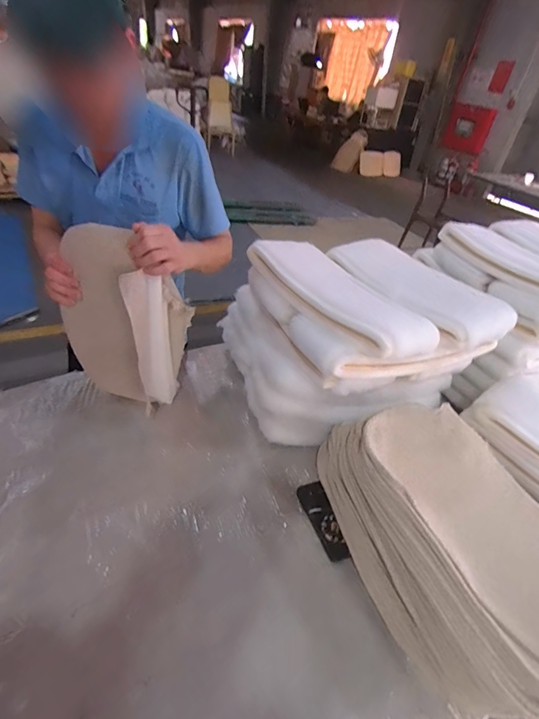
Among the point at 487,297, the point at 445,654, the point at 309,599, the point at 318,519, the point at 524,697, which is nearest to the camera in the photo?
the point at 524,697

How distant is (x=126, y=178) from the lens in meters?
0.831

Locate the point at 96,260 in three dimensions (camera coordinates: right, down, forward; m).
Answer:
(-0.334, -0.191, 0.729)

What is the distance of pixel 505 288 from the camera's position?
948 mm

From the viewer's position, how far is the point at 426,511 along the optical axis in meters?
0.624

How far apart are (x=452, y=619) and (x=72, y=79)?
1095 millimetres

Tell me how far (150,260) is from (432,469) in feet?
2.111

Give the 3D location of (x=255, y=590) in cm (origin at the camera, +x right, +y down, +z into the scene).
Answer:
(-2.4, 40.9, 67.0)

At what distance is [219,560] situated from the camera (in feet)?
2.296

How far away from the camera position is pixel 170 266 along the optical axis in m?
0.713

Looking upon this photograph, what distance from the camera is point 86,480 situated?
0.786 m

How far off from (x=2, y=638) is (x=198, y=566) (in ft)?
0.982

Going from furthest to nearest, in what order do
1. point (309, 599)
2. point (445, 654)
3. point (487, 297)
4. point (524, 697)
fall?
point (487, 297), point (309, 599), point (445, 654), point (524, 697)

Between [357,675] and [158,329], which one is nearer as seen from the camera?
[357,675]

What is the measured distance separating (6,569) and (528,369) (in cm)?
115.8

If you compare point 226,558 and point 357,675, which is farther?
point 226,558

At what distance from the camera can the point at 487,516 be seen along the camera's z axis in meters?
0.655

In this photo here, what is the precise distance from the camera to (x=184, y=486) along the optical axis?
80.7cm

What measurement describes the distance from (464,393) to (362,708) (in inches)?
29.63

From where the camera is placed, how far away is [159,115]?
78.2cm

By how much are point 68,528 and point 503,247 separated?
1205 millimetres

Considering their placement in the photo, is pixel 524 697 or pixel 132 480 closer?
pixel 524 697

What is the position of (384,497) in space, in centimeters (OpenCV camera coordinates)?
(19.3, 23.0, 63.3)
